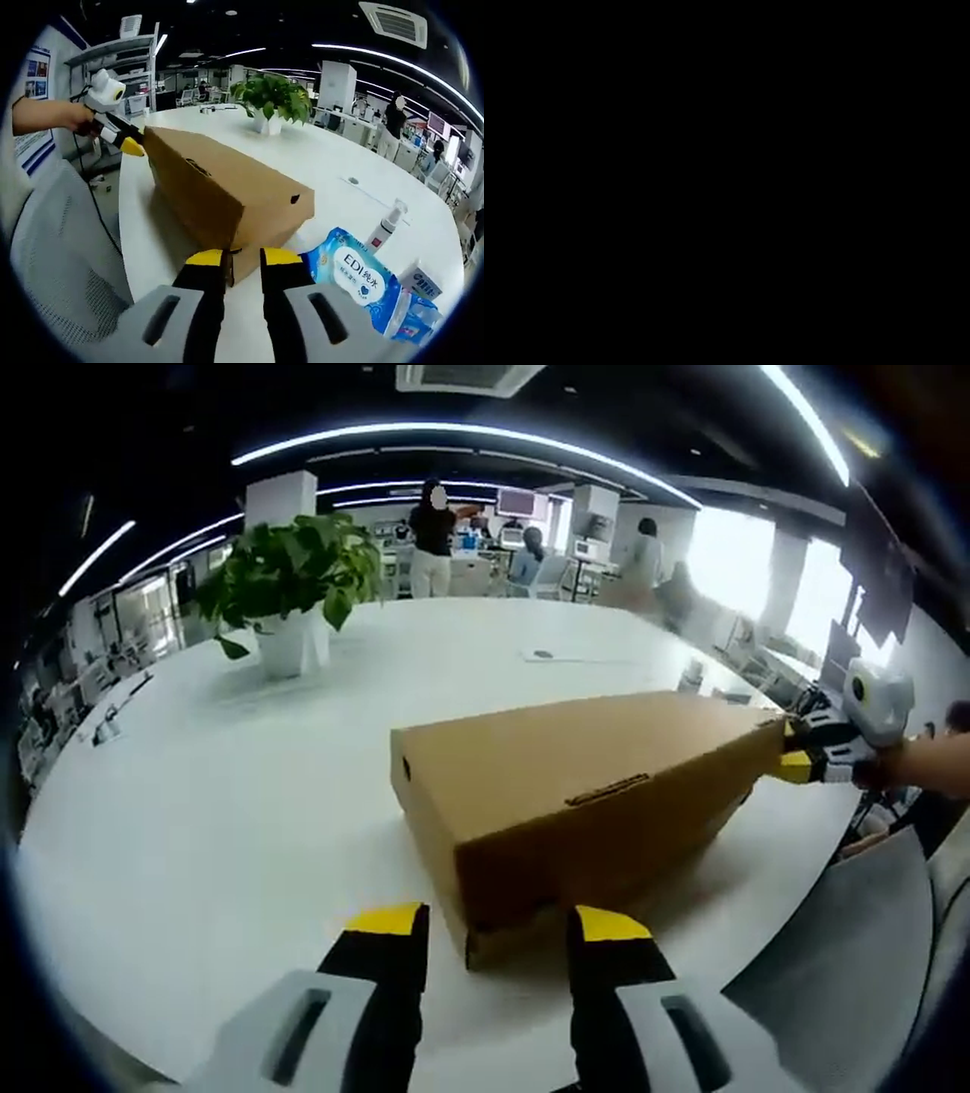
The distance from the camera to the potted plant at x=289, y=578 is 13 inches.
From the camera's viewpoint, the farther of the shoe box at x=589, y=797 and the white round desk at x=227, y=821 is the white round desk.
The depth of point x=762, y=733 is 7 inches.
